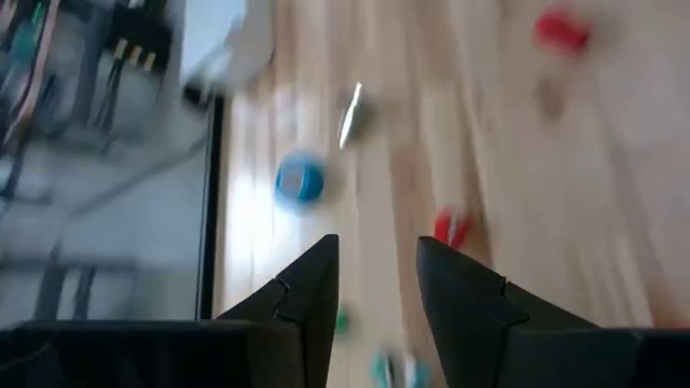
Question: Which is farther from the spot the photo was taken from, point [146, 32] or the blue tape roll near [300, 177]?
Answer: point [146, 32]

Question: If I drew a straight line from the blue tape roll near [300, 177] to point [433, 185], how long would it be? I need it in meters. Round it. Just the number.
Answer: 0.16

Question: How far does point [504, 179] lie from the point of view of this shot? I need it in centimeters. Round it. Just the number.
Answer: 29

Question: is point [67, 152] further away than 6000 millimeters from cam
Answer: No

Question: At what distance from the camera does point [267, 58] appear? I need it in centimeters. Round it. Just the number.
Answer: 54

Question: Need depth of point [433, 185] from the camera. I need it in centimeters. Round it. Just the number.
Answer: 32

